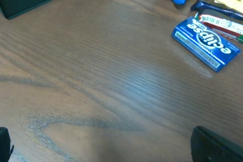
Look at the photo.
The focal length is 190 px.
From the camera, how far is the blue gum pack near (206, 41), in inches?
9.1 inches
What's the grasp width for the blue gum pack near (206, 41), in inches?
1.5 inches
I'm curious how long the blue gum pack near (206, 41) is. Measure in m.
0.076 metres
